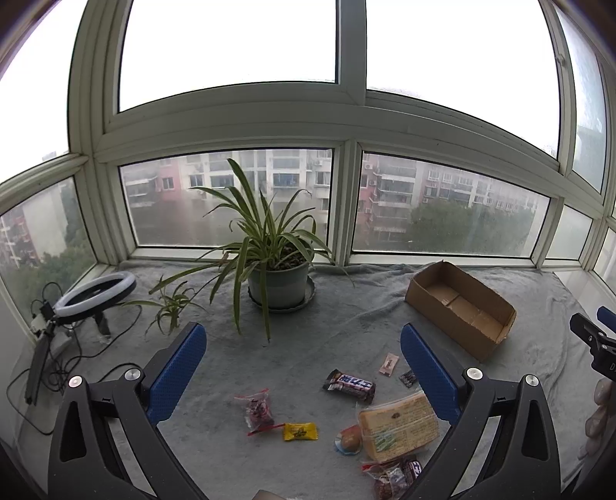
<question>Quick one: depth of the cracker pack near (x=399, y=425)?</question>
<answer>About 9.1 inches</answer>
<question>How far is it from the cracker pack near (x=399, y=425) over to the chocolate bar near (x=349, y=385)?</question>
<answer>About 4.1 inches</answer>
<question>distance between the spot at (x=329, y=201) and the spot at (x=291, y=213)?</question>
<answer>About 3.9 inches</answer>
<question>Camera-to-spot at (x=266, y=155) range?</question>
<answer>About 20.4 inches</answer>
<question>Tell me the distance between the camera and the chocolate bar near (x=349, y=385).</question>
<answer>About 12.5 inches</answer>
